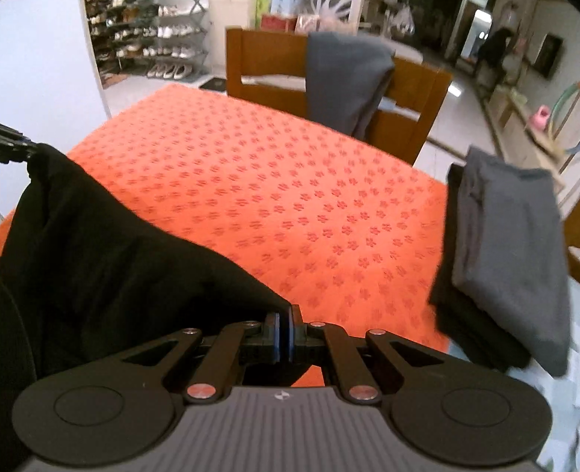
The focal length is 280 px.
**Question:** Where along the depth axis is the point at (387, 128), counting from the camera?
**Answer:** It's about 19.8 in away.

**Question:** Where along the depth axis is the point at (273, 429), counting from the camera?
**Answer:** It's about 1.7 in away.

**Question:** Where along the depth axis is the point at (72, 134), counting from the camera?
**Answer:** It's about 43.7 in away.

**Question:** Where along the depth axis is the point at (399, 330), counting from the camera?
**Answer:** It's about 9.5 in away.

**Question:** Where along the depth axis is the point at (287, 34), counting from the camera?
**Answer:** It's about 16.3 in away.

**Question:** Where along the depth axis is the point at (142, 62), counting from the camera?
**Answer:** It's about 87.0 in away.

